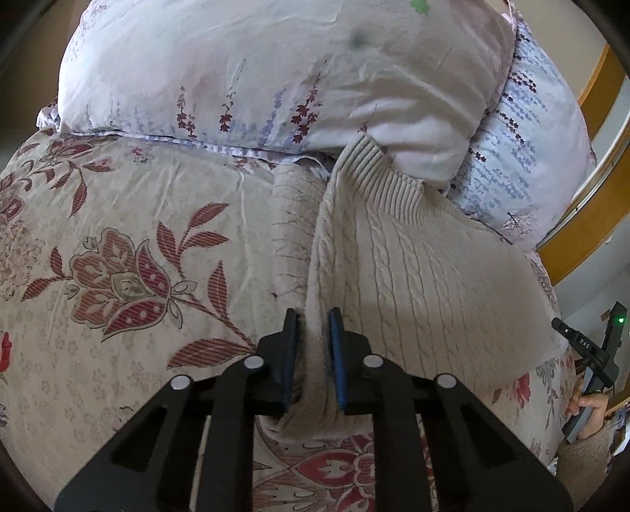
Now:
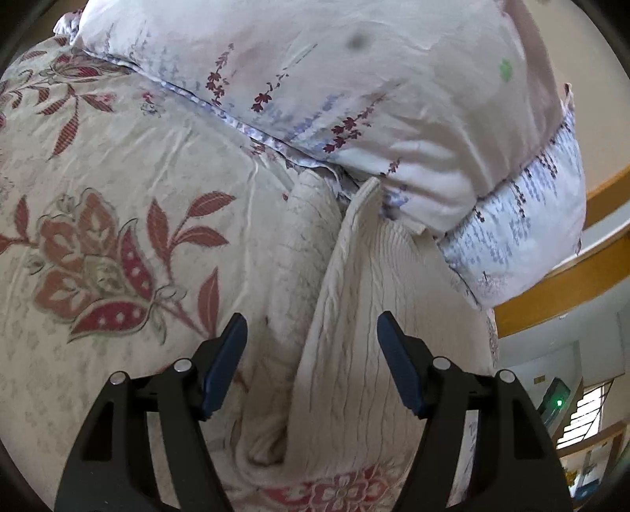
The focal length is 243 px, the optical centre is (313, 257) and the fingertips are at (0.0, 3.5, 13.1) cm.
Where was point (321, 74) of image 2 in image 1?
[262, 79]
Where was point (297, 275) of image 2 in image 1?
[290, 242]
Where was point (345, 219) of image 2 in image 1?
[327, 188]
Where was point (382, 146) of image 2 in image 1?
[341, 118]
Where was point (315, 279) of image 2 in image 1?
[308, 243]
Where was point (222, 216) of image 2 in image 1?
[219, 220]
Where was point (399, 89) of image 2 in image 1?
[329, 64]
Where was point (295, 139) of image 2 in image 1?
[267, 142]
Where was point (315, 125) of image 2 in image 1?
[276, 123]
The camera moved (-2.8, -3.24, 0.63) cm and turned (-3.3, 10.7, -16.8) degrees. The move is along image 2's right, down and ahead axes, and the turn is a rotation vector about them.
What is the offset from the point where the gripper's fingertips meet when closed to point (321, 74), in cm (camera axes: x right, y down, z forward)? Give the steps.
Same point in image 1: (262, 79)
Lens distortion: noticeable, but triangulation still works here
Without the rotation = (262, 79) rotated by (3.3, -10.7, 16.8) degrees = (271, 34)
Disparity in x = 271 − 321 = -50 px
Pixels from centre = 271 − 313 = -42 px
Depth = (focal length × move right − pixels from centre × move ahead) ÷ disparity = (243 × (-2.8) − (-42) × 0.63) ÷ (-50) = (-680.4 − (-26.46)) ÷ (-50) = -653.94 ÷ (-50) = 13.1 cm
Right of the camera ≈ 0.5 cm
Down from the camera ≈ -12.5 cm
From the fingertips = (right, down, depth) − fingertips = (0.5, -12.5, 13.1) − (0.0, 3.5, 13.1) = (0.5, -16.0, 0.0) cm
Would the fingertips close on that exact spot? no
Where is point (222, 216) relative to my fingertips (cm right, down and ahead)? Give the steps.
Same point in image 1: (219, 220)
Lens distortion: small
Without the rotation = (219, 220) rotated by (3.3, -10.7, 16.8) degrees = (180, 166)
Disparity in y = 166 − 216 = -50 px
Pixels from centre = 166 − 257 = -91 px
Depth = (focal length × move down − pixels from centre × move ahead) ÷ disparity = (243 × (-3.24) − (-91) × 0.63) ÷ (-50) = (-787.32 − (-57.33)) ÷ (-50) = -729.99 ÷ (-50) = 14.6 cm
Right of the camera ≈ -5.9 cm
Down from the camera ≈ -2.7 cm
From the fingertips = (right, down, depth) − fingertips = (-5.9, -2.7, 14.6) − (0.0, 3.5, 13.1) = (-5.9, -6.2, 1.5) cm
Would the fingertips close on that exact spot? no
